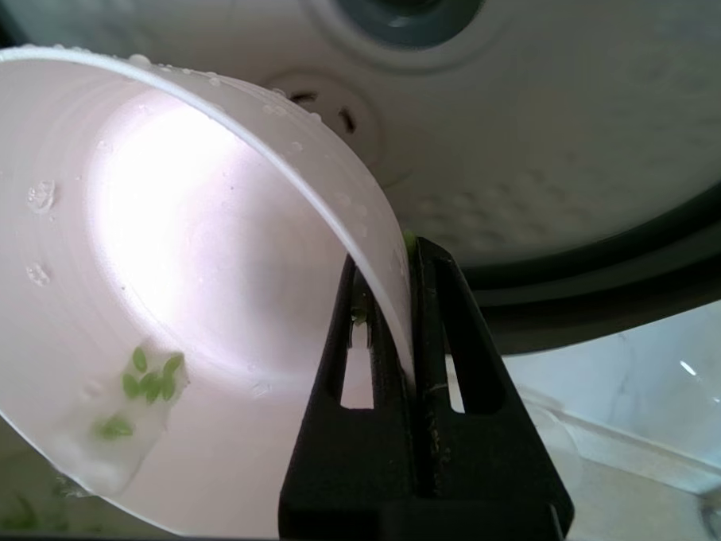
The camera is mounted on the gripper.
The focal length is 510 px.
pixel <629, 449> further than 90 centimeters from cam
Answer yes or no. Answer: No
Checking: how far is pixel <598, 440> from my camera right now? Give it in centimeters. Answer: 51.1 centimeters
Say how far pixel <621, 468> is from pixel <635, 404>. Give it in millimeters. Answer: 95 millimeters
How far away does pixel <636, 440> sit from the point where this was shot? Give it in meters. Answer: 0.511 meters
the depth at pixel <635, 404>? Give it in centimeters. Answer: 48.2 centimeters
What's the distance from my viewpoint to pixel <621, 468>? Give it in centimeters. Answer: 53.2 centimeters
